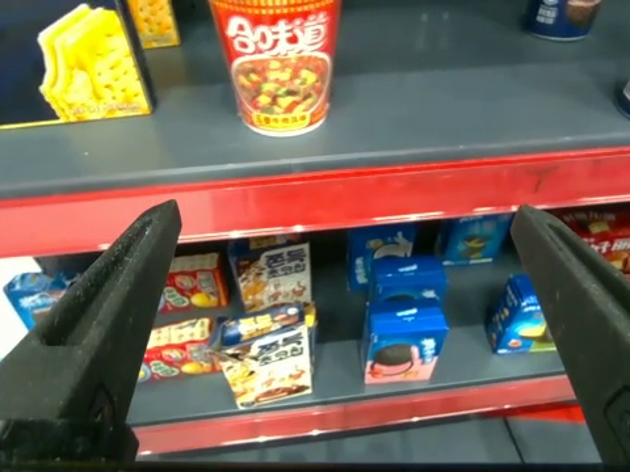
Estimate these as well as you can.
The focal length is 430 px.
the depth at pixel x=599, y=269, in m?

Looks like 0.098 metres.

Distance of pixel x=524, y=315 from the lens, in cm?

Maybe 58.1 centimetres.

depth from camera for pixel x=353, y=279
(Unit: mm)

The camera is 715 millimetres from pixel x=353, y=279.

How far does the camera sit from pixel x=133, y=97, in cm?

33.5 centimetres or so.

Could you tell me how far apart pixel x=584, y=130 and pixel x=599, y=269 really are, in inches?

About 11.1 inches.

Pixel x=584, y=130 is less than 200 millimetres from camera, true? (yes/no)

No.

